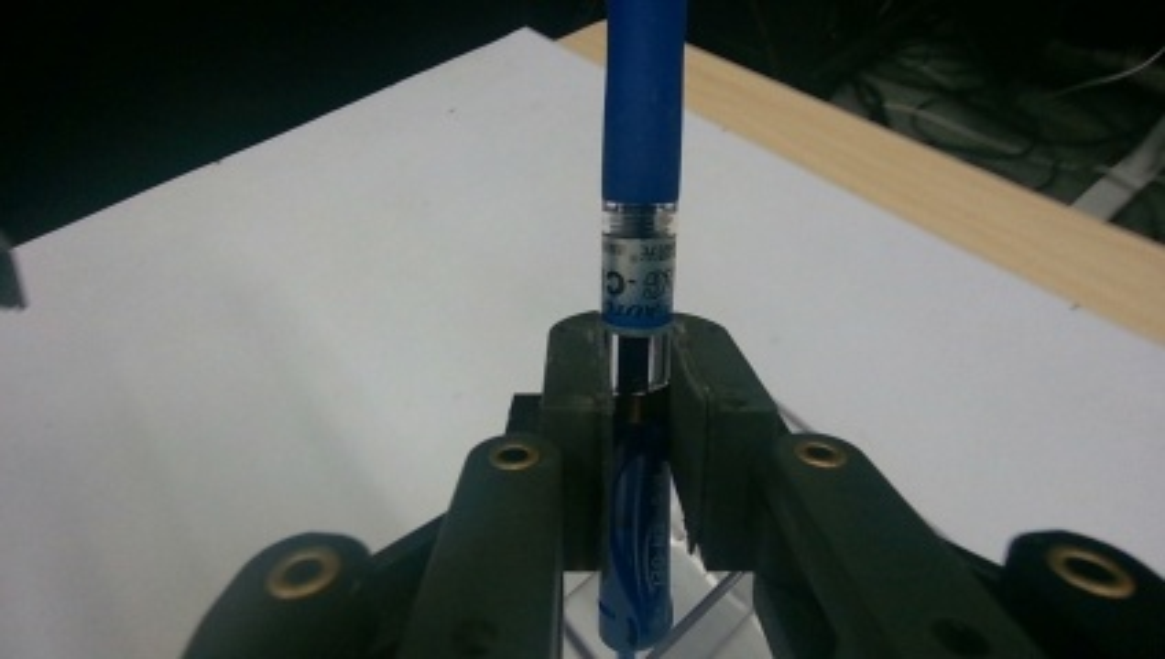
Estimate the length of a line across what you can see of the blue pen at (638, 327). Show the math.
Actual size: about 1.0 cm
Edges: (604, 326), (667, 328)
Size in the image = sqrt((667 - 604)^2 + (328 - 326)^2) = 63 px
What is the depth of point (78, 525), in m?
0.22
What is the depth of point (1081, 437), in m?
0.22
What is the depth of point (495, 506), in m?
0.06
